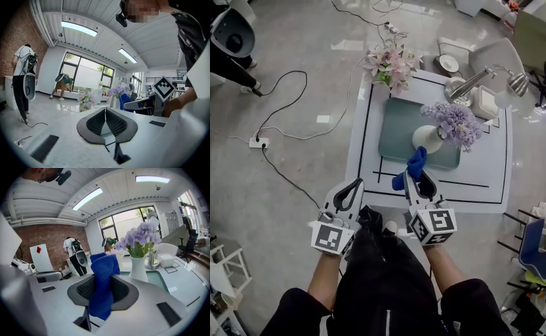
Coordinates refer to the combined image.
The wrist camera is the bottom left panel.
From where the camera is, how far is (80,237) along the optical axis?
2.96 m

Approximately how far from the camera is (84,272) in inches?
68.34

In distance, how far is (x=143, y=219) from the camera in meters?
2.00

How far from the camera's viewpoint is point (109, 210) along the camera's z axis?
227.3 centimetres

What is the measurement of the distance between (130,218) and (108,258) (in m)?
3.22

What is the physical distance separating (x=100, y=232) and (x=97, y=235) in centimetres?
24.1

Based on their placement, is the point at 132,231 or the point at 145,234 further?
the point at 132,231

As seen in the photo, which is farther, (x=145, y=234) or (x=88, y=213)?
(x=88, y=213)

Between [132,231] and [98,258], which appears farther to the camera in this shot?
[132,231]

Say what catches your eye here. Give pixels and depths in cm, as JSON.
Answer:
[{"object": "cloth", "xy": [102, 279], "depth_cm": 8.5}, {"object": "pot", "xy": [137, 268], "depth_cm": 15.6}]

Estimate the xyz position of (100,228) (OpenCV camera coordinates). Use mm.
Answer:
(-276, -1483, 3067)

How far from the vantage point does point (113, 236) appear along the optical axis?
3006mm

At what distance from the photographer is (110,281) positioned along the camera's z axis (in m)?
0.09

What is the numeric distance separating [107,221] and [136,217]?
5.848 ft

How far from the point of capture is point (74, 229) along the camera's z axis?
8.519ft

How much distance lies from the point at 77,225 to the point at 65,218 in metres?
0.85

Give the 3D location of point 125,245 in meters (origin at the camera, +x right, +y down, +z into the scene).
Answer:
(0.076, -0.020, 0.170)

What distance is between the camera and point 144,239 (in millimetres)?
109
